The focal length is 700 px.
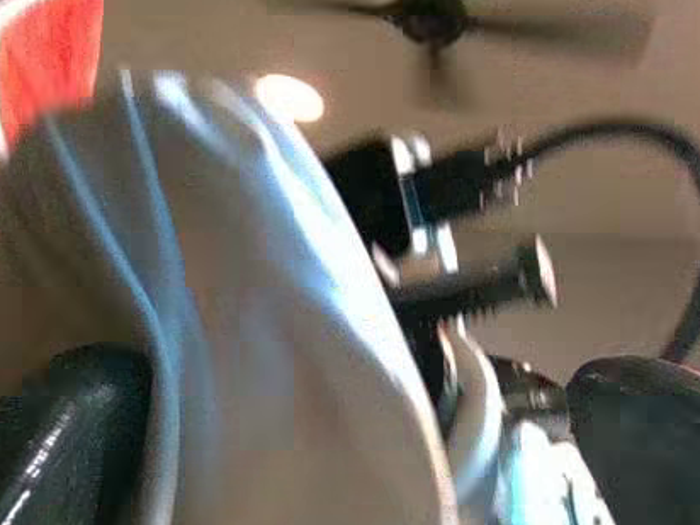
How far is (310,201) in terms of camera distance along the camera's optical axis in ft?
0.366

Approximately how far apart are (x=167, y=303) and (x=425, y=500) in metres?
0.046

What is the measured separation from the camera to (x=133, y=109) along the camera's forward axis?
0.107m

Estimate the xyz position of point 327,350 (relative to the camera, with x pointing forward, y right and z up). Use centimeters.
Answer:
(10.2, -0.3, -1.3)

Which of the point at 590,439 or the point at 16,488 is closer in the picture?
the point at 16,488

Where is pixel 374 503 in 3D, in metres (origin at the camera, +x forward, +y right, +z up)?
(0.096, 0.003, -0.034)

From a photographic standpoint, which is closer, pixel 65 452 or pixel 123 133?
pixel 65 452

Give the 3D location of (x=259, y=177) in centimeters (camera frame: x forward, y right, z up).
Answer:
(10.8, -1.4, 1.3)

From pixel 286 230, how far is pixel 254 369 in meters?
0.022

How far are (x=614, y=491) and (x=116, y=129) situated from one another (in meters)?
0.089

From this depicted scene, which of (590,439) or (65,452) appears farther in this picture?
(590,439)

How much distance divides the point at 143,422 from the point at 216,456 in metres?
0.011

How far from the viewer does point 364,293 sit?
0.357ft

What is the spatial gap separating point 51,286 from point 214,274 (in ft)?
0.081

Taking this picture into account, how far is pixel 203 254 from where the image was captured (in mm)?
103

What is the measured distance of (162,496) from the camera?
85mm

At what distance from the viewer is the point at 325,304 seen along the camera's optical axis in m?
0.104

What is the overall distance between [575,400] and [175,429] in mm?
57

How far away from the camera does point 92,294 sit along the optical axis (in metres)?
0.097

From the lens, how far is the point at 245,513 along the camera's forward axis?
0.092 metres

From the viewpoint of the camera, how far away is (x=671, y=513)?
0.255 feet
